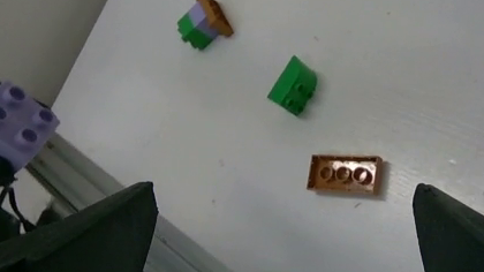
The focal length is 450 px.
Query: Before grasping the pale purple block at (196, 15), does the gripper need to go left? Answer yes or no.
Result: Yes
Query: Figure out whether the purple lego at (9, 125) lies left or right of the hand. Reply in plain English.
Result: Left!
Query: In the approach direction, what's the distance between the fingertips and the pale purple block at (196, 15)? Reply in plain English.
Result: About 361 millimetres along the axis.
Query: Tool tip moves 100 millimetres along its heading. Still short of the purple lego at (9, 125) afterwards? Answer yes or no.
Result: No
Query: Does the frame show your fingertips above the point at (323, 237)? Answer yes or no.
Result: Yes.
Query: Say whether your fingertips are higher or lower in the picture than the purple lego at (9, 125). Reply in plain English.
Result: The fingertips are lower in the picture.
